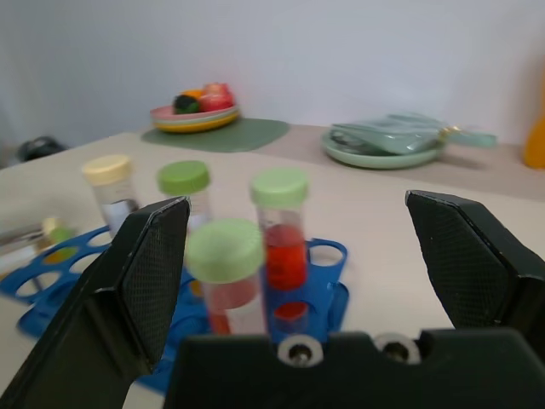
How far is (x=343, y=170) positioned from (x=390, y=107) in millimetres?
207

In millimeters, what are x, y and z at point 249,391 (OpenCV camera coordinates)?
(-3, 25, 44)

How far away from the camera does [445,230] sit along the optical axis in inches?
3.21

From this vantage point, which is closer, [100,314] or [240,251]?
[100,314]

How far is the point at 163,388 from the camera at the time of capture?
20.6 centimetres

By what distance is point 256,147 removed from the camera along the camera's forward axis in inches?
24.50

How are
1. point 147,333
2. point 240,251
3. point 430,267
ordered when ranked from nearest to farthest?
point 147,333, point 430,267, point 240,251

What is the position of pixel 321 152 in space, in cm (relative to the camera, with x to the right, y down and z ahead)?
(8.9, -8.7, 57.0)

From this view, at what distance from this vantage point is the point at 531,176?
0.42 meters

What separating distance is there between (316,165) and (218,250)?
0.40 meters

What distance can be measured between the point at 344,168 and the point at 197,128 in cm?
36.1

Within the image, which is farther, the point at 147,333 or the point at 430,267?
the point at 430,267

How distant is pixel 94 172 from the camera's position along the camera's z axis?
0.24 metres

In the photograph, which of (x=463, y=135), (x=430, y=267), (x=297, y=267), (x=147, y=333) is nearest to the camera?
(x=147, y=333)

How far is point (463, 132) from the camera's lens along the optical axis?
1.432 ft

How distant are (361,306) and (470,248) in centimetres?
19.4

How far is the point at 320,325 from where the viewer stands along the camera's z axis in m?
0.20

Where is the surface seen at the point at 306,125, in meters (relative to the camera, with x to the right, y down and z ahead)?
(0.080, -0.167, 0.720)

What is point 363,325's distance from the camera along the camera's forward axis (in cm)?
23.7

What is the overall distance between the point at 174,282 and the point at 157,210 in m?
0.02

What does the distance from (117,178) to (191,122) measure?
493mm

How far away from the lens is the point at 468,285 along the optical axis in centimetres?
7.3

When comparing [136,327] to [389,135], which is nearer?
[136,327]
